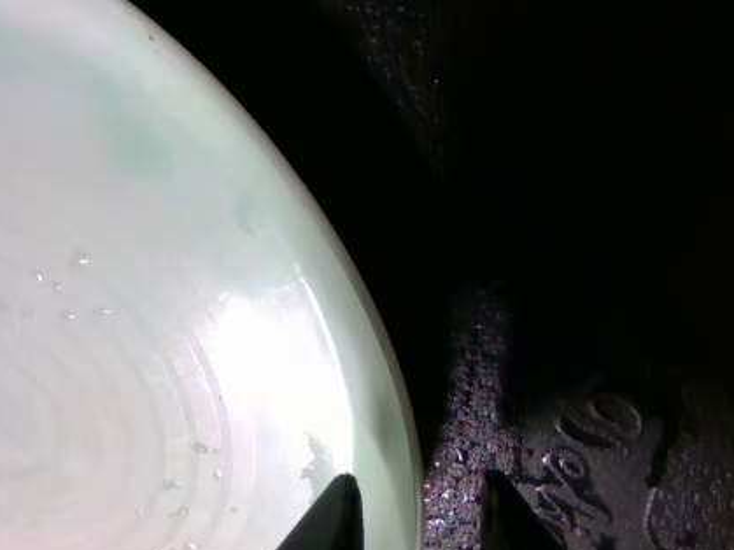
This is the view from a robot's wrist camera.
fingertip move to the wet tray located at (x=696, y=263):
0.045 m right / 0.041 m up / 0.012 m forward
